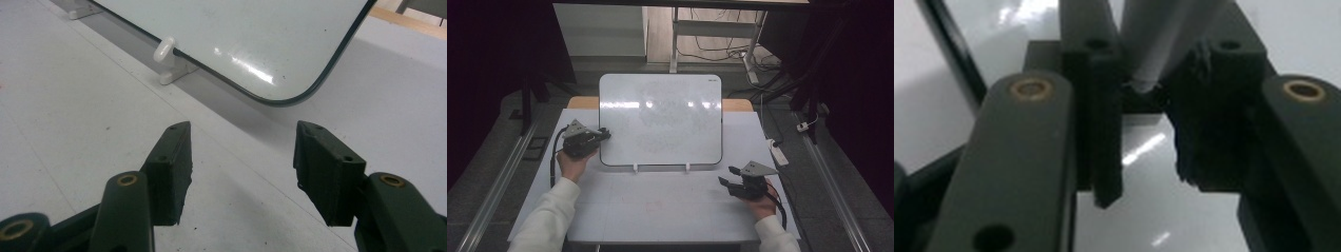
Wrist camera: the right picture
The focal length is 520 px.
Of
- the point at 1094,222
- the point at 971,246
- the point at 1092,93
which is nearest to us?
the point at 971,246

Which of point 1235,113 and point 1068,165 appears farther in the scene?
point 1235,113

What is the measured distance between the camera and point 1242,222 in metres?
0.093

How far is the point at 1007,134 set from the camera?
69 mm

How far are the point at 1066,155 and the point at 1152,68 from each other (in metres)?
0.030

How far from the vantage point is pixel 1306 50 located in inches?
6.21

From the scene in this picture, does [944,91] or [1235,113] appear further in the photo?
[944,91]

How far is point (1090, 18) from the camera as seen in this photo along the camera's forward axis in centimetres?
9.5

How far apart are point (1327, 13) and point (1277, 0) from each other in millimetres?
22

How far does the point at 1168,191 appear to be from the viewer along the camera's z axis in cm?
13.1

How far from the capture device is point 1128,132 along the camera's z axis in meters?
0.124

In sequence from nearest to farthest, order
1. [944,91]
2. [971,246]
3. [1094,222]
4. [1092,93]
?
[971,246]
[1092,93]
[1094,222]
[944,91]

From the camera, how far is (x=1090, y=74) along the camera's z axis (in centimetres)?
8.5

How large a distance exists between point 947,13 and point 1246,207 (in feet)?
0.237

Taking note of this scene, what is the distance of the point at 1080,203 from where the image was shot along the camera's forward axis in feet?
0.395

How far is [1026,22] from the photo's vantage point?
116mm

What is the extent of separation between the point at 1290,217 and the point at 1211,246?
0.189ft

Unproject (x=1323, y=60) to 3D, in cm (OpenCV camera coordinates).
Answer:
(6.4, -2.1, 16.1)

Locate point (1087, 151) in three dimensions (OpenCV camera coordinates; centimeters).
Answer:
(-0.5, 0.4, 9.2)

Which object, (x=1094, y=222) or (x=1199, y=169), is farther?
(x=1094, y=222)

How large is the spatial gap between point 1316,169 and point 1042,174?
3.3 cm

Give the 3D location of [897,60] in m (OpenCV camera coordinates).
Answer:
(-0.112, -0.033, 0.257)
